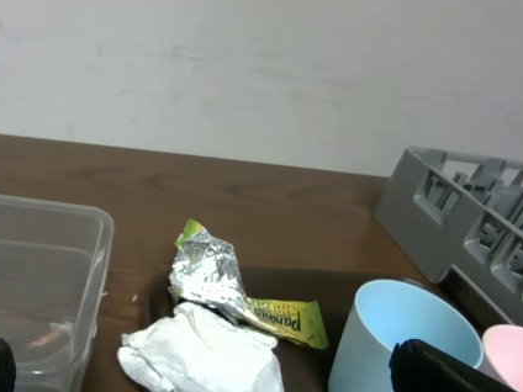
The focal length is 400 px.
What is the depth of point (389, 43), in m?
0.574
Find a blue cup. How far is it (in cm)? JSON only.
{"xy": [399, 312], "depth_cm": 27.8}
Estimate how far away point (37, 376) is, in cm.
16.2
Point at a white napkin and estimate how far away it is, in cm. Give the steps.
Pixel: (201, 359)
Opposite edges: (122, 340), (279, 370)
Apparent size = √((279 − 122)² + (370 − 340)²) = 160 px
Physical size ≈ 11.3 cm
Distance = focal length × physical size / apparent size = 400 × 11.3 / 160 = 28.2 cm
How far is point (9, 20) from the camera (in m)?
0.500
